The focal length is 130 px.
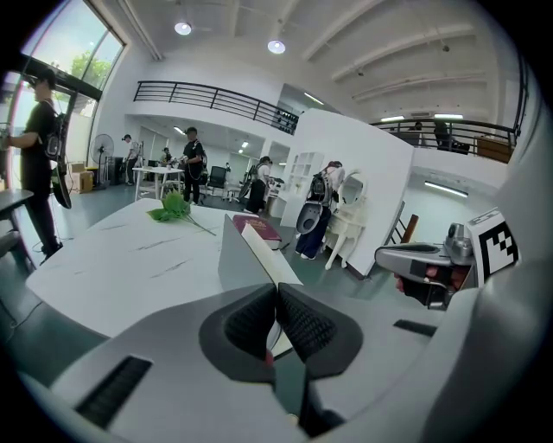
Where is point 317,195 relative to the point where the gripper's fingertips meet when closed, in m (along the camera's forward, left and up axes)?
(1.594, -0.566, 0.376)

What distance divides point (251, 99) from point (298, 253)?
203.40 inches

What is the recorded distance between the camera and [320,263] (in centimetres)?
201.7

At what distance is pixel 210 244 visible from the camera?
40.7 centimetres

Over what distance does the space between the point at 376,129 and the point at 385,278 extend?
9.091ft

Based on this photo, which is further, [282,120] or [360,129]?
[282,120]

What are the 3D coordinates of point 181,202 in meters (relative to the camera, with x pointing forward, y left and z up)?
(0.475, 0.389, 0.070)

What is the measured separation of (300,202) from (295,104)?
15.852 feet

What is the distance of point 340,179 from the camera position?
62.71 inches

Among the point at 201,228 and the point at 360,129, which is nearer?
the point at 201,228

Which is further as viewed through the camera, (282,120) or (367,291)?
(282,120)

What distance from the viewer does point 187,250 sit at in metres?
0.340

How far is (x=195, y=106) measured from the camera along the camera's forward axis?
3081 millimetres

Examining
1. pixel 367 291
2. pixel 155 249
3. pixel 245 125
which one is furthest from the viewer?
pixel 245 125

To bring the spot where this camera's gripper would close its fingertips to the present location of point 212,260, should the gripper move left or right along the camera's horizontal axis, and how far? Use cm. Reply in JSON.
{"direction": "left", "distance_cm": 18.3}

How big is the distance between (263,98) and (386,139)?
443.0cm

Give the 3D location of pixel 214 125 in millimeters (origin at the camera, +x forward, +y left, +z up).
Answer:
(3685, 2048, 3173)

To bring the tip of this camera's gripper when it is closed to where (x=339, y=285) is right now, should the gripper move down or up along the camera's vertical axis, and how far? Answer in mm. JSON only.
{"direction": "down", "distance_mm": 861}

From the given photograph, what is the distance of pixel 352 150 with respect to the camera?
221.0 cm

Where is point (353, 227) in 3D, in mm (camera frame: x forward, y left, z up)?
(1762, -1163, -133)

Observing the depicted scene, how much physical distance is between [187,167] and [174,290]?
119.50 inches

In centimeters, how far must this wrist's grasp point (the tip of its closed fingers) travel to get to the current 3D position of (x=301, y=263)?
191.0

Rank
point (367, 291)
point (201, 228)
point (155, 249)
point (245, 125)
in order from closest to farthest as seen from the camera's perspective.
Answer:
point (155, 249), point (201, 228), point (367, 291), point (245, 125)

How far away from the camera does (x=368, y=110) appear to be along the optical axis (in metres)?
4.356

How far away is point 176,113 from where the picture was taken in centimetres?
292.8

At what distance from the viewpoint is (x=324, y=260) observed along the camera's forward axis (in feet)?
6.967

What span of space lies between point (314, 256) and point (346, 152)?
7.044ft
